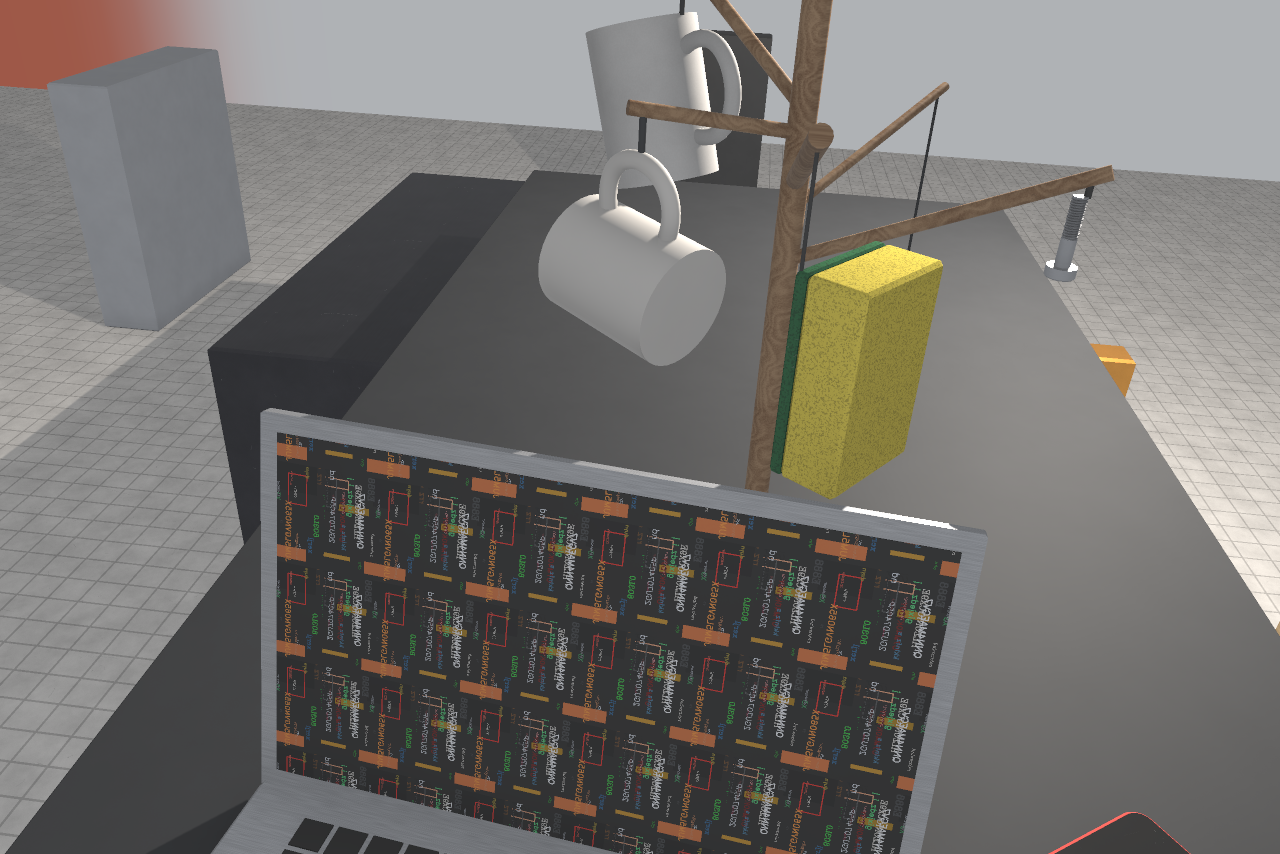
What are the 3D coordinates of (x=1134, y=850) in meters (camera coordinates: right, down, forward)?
(0.257, 0.220, 0.518)

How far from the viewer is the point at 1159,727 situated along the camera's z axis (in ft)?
1.986

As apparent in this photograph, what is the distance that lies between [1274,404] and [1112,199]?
172.7 cm

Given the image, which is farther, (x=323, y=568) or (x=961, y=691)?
(x=961, y=691)

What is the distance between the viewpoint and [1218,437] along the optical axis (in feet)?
7.470

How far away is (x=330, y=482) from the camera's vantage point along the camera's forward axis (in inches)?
18.57

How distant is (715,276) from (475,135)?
159.04 inches

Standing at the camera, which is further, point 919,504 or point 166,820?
point 919,504

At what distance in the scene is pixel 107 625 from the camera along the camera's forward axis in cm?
157.8

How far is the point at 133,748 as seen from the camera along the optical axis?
1.825 feet

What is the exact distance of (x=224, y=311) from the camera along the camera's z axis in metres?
2.627

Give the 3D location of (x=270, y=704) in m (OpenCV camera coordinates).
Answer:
(-0.190, 0.143, 0.513)

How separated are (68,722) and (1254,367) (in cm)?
276.0

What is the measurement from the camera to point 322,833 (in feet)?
1.638

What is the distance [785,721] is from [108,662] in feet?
4.553

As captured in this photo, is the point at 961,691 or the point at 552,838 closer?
the point at 552,838

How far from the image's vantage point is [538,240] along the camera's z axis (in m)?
1.303
